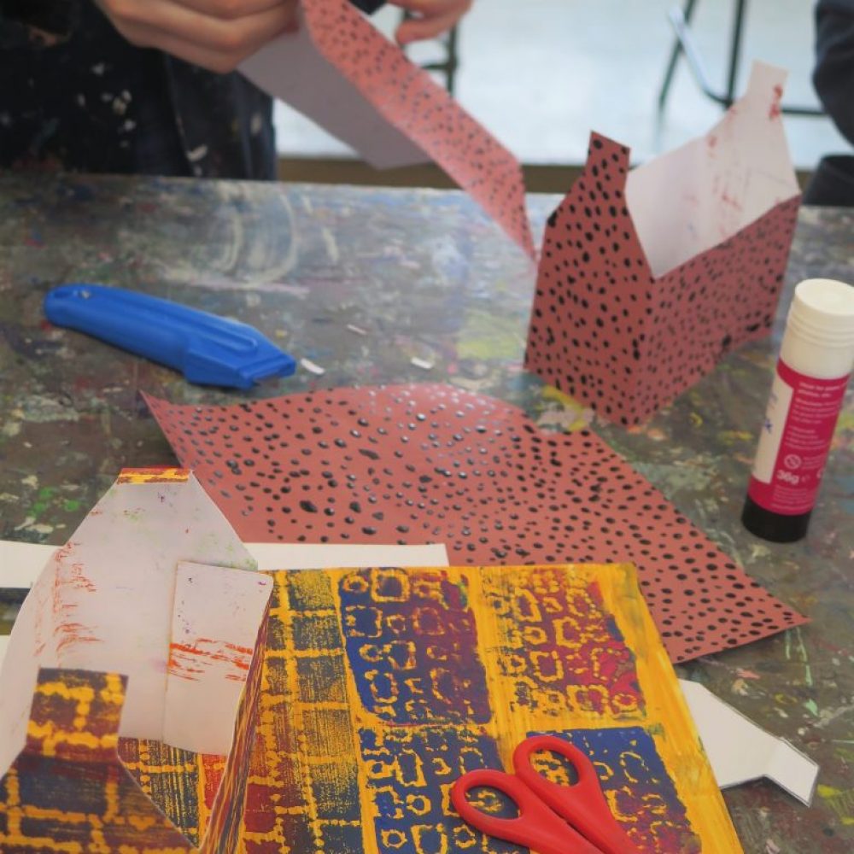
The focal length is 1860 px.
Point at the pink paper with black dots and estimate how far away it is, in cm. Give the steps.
Position in the image: (464, 497)
Edge pixels: (146, 400), (802, 620)
Size in pixels = √((802 - 146)² + (620 - 400)²) = 692 px
Actual size ≈ 28.4 cm
Depth = focal length × actual size / size in pixels = 1860 × 28.4 / 692 = 76.3 cm
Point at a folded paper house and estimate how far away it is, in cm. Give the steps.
Position in the image: (666, 260)
Edge pixels: (566, 391), (784, 73)
Size in pixels = √((784 - 566)² + (391 - 73)²) = 386 px
Actual size ≈ 17.2 cm
Depth = focal length × actual size / size in pixels = 1860 × 17.2 / 386 = 82.9 cm
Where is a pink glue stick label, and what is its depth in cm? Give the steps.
Position in the image: (795, 441)
Edge pixels: (776, 512), (812, 377)
Size in pixels = √((812 - 776)² + (512 - 377)²) = 140 px
Actual size ≈ 5.5 cm
Depth = focal length × actual size / size in pixels = 1860 × 5.5 / 140 = 73.1 cm
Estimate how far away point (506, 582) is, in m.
0.70
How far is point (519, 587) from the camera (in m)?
0.70
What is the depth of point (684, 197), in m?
0.88
